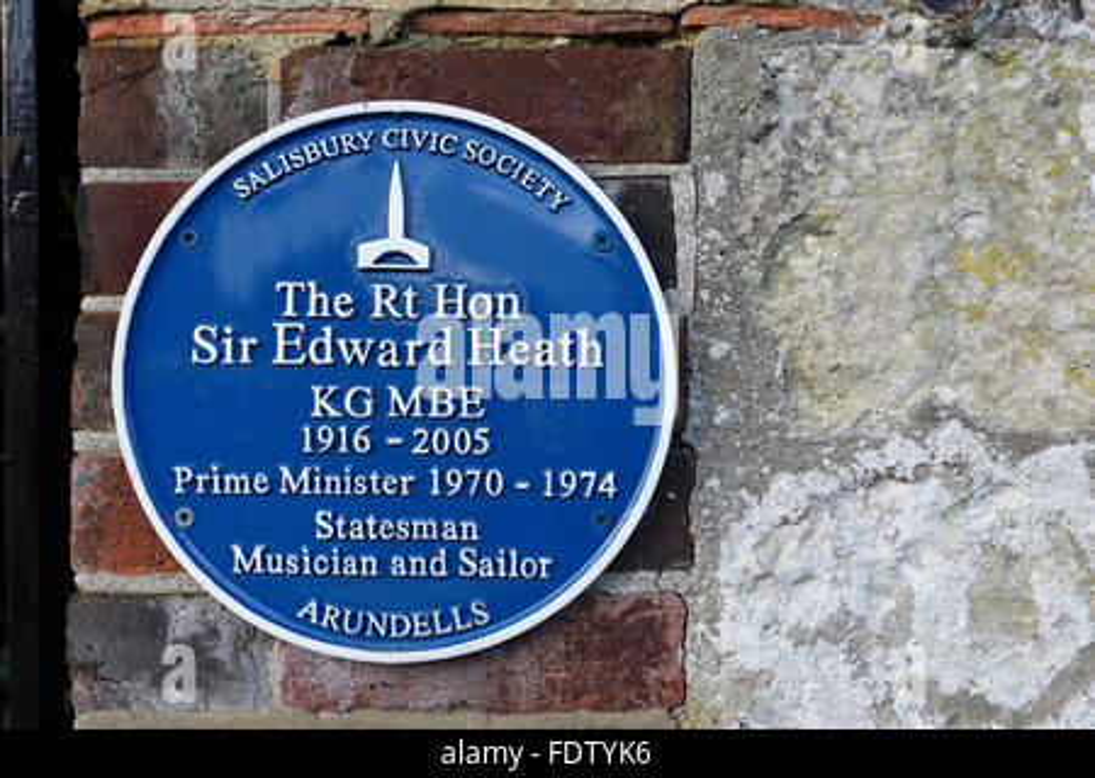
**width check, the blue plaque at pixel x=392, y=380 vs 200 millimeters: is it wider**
Yes.

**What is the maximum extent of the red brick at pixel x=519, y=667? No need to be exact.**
Roughly 221 millimeters.

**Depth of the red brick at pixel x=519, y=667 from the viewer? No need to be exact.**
Roughly 864 millimeters.

